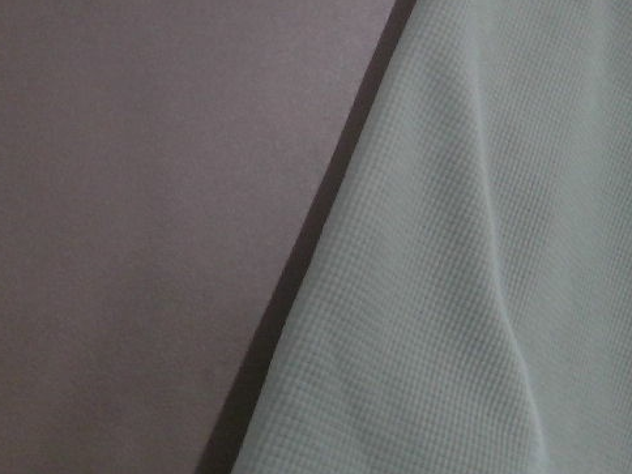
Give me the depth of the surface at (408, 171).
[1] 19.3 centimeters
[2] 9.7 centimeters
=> 1
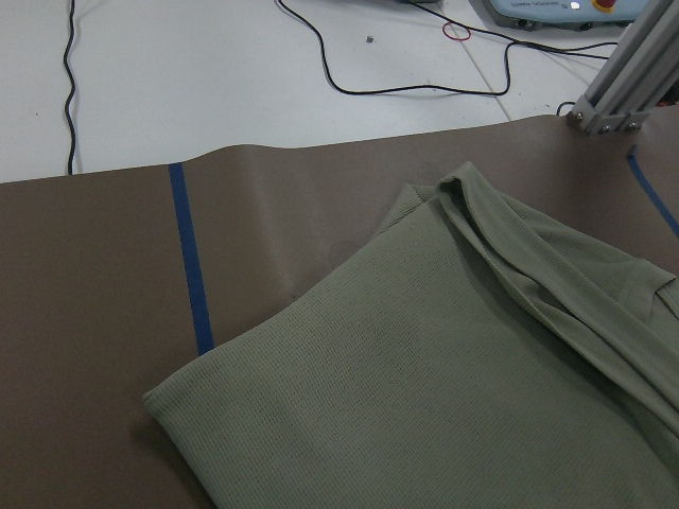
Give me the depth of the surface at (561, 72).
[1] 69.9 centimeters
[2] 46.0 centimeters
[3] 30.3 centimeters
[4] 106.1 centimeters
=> 1
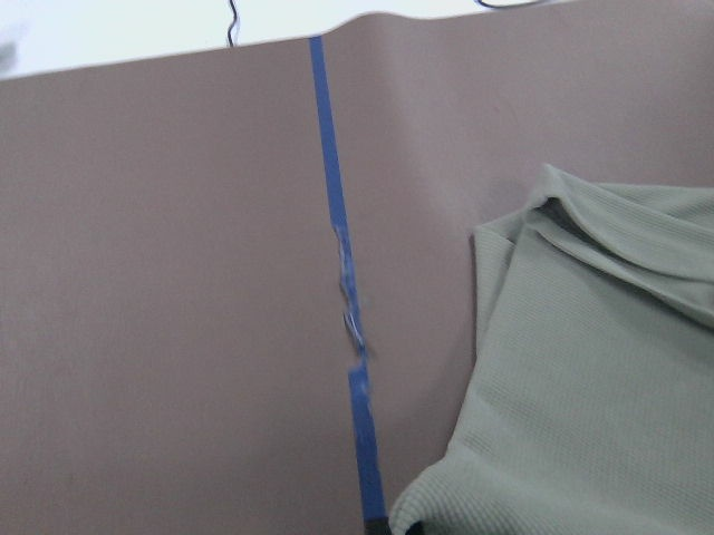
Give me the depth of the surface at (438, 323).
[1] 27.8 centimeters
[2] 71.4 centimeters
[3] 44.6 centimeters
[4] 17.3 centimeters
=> 1
